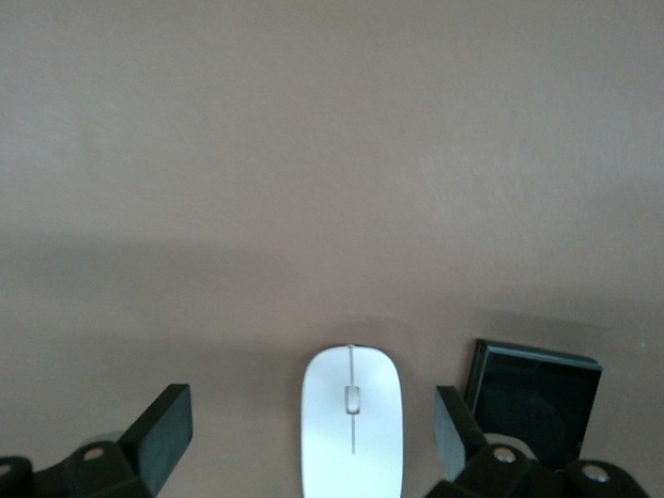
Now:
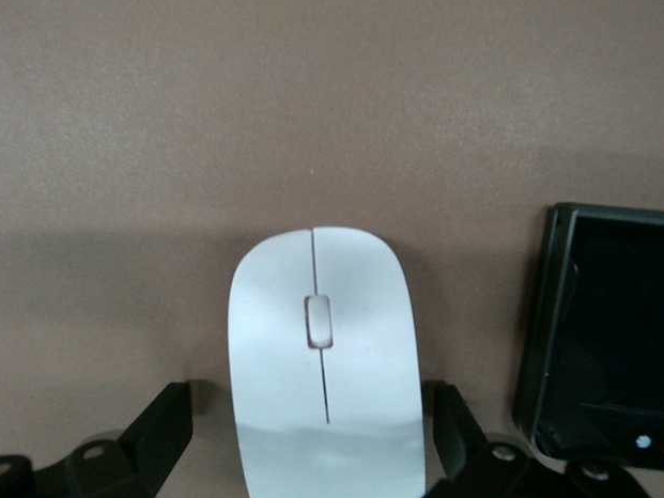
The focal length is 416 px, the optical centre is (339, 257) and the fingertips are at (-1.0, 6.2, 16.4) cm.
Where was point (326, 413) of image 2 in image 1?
[353, 449]
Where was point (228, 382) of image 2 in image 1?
[298, 430]
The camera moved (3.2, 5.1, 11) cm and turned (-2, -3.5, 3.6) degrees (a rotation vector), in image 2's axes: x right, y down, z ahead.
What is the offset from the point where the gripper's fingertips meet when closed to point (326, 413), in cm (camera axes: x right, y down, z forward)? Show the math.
Match in image 1: (353, 449)
Lens distortion: small
Without the rotation = (353, 449) rotated by (2, 3.5, -3.6) degrees = (390, 430)
Shift in x = 390 − 326 = 64 px
Pixels from centre = 390 − 339 = 51 px
Depth = (focal length × move right − pixels from centre × move ahead) / shift = (416 × 3.2 − 51 × 11) / 64 = (1331.2 − 561) / 64 = 770.2 / 64 = 12.0 cm
Right of the camera = (x − centre x) × depth / focal length = (326 − 339) × 12.0 / 416 = -0.4 cm
Down from the camera = (y − centre y) × depth / focal length = (413 − 257) × 12.0 / 416 = 4.5 cm
From the fingertips = (right, down, depth) − fingertips = (-0.4, 4.5, 12.0) − (-1.0, 6.2, 16.4) = (0.6, -1.7, -4.4) cm
Between the fingers? no
